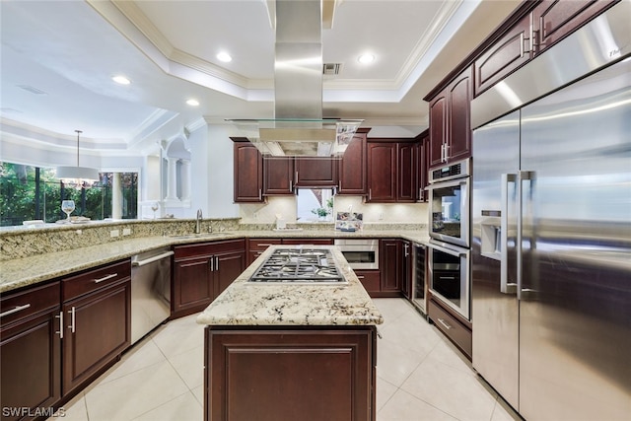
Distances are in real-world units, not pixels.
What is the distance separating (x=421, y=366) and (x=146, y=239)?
3247mm

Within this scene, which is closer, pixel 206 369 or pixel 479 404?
pixel 206 369

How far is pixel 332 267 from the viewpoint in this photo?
170 cm

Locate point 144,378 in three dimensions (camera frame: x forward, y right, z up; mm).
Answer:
(1985, -1334, -1307)

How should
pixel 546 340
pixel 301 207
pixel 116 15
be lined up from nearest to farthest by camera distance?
pixel 546 340, pixel 116 15, pixel 301 207

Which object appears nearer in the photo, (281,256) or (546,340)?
(546,340)

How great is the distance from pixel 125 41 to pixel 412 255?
3750 millimetres

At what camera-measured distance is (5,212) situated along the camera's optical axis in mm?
6211

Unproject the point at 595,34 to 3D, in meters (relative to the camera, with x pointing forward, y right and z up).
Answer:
(1.15, 1.26, 0.79)

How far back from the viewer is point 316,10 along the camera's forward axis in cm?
175

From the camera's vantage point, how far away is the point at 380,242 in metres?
3.61

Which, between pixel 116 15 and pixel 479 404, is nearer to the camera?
pixel 479 404

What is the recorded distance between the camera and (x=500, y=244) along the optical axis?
178cm

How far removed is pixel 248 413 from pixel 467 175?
217 centimetres

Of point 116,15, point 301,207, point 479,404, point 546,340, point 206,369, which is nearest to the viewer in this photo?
point 206,369

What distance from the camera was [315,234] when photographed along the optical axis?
364 cm

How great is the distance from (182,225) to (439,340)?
3476 millimetres

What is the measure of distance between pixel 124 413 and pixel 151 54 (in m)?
3.04

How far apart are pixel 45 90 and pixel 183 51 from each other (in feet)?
9.67

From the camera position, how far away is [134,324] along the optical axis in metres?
2.34

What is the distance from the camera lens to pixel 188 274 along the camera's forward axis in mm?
3027

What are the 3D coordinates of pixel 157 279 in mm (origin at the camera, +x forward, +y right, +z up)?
(2674, -1662, -725)

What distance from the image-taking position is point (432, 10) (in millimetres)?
2229
